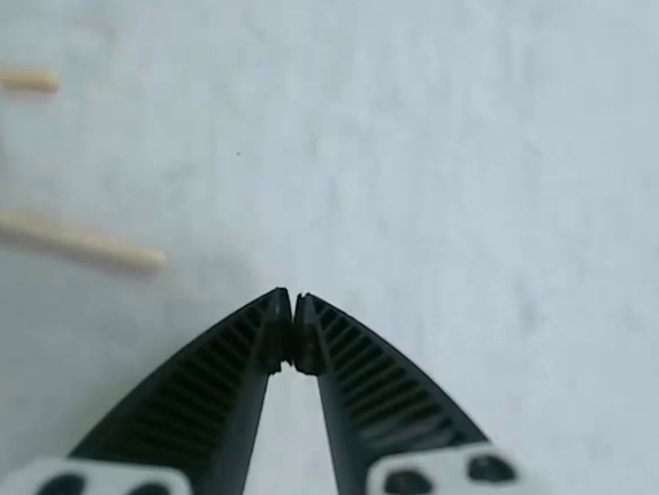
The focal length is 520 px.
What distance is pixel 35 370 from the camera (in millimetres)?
156

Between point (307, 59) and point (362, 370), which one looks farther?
point (307, 59)

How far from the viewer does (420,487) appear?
0.253 feet

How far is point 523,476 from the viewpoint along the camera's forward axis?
0.252 ft

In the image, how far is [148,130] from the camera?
17.5 centimetres

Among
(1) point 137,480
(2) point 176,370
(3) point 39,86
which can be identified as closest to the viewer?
(1) point 137,480

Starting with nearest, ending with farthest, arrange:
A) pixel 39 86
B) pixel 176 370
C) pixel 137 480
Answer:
pixel 137 480 < pixel 176 370 < pixel 39 86

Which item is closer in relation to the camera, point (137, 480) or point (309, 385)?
point (137, 480)

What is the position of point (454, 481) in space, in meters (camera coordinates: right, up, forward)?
(0.018, -0.034, 0.076)

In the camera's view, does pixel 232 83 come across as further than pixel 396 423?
Yes

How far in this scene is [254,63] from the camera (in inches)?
7.40

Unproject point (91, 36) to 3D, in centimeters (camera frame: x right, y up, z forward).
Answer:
(-7.9, 7.0, 17.4)

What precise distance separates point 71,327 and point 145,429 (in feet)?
0.282

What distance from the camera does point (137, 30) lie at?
17.8cm

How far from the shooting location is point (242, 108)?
0.184 metres

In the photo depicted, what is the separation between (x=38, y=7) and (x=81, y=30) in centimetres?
1.5

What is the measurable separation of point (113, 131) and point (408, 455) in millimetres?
141

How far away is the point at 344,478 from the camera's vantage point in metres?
0.095

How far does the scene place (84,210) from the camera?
0.166 m

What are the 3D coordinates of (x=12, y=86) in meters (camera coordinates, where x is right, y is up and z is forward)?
(-0.100, 0.051, 0.165)

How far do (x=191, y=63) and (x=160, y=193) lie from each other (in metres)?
0.048
